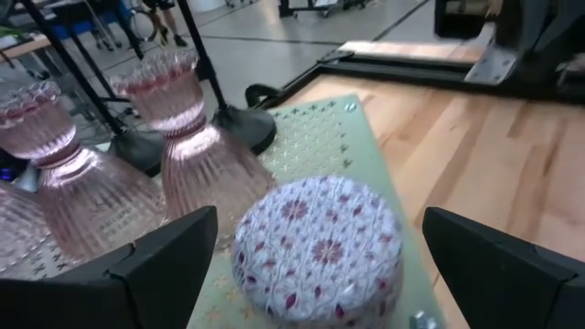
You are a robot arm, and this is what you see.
The side of the image the pink ribbed holder seen at 216,175 must move toward to reach the small round patterned candle holder seen at 317,247 is the right.
Vertical direction in the photo, the small round patterned candle holder seen at 317,247 to the pink ribbed holder seen at 216,175: up.
Distance to the camera of the small round patterned candle holder seen at 317,247, compared with the pink ribbed holder seen at 216,175: closer.
